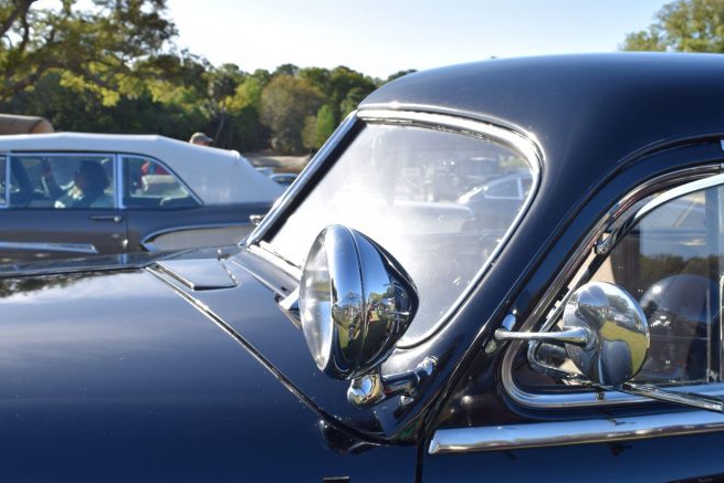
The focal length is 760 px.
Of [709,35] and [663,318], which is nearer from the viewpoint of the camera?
[663,318]

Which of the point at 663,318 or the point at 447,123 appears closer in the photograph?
the point at 663,318

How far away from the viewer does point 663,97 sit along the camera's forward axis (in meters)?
1.55

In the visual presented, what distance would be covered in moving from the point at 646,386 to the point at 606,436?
11 centimetres

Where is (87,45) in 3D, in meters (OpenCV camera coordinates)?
(-9.03, -6.45, 25.39)

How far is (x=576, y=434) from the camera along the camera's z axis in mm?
1325

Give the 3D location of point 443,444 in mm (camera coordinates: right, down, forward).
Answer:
(140, 347, 1286)

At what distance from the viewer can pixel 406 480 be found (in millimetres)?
1249

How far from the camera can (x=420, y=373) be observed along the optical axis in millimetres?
1357

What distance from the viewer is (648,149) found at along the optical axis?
1.44 m

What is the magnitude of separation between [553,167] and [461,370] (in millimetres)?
448

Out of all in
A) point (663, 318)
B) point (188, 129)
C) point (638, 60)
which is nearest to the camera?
point (663, 318)

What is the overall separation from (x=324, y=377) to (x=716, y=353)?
74 centimetres

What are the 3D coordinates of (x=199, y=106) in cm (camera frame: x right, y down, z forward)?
(-1010, -839, 4763)

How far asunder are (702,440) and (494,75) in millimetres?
1026

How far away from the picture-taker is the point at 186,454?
124cm

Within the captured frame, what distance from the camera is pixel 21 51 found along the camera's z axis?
25.7 meters

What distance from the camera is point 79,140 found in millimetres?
6334

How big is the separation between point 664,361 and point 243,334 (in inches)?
34.2

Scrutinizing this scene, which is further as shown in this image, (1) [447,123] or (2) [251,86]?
(2) [251,86]

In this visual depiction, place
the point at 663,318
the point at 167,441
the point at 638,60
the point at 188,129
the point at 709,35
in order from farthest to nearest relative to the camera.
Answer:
the point at 188,129 > the point at 709,35 > the point at 638,60 > the point at 663,318 > the point at 167,441

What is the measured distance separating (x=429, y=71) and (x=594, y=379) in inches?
51.8

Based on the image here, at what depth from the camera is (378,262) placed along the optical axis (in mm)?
1242
